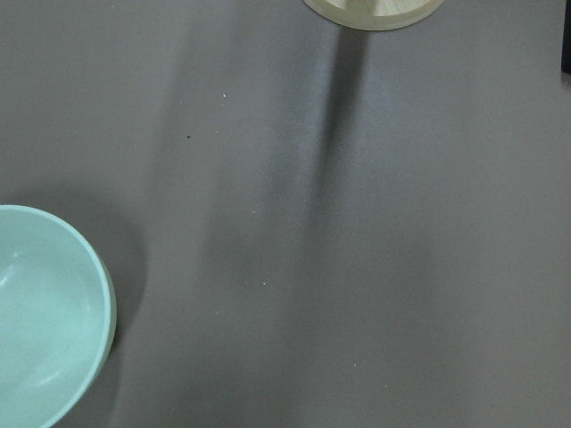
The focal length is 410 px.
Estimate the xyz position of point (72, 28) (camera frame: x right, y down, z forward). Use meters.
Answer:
(-0.175, -0.151, 0.336)

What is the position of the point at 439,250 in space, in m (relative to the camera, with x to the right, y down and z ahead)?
(0.112, 0.027, 0.302)

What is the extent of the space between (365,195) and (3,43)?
31.5cm

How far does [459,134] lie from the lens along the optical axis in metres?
0.322

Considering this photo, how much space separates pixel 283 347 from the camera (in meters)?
0.285

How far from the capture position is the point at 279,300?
0.292 meters

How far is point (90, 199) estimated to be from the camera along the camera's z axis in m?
0.305

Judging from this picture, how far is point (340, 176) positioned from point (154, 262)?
15.0 cm

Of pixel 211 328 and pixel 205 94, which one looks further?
pixel 205 94

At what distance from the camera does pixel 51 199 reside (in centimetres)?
30.5

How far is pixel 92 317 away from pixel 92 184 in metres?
0.098

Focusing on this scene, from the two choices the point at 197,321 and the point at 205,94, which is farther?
the point at 205,94

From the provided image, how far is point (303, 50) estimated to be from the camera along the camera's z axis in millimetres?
336

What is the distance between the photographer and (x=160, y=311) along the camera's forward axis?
11.37 inches

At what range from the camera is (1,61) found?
0.328 metres

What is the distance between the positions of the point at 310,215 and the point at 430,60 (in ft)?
0.536

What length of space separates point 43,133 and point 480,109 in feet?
1.119

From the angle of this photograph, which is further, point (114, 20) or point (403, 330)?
point (114, 20)

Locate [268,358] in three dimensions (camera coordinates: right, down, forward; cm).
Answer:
(-1.2, 10.0, 28.3)

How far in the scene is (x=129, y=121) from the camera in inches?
12.56

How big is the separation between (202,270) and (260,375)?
0.272 ft
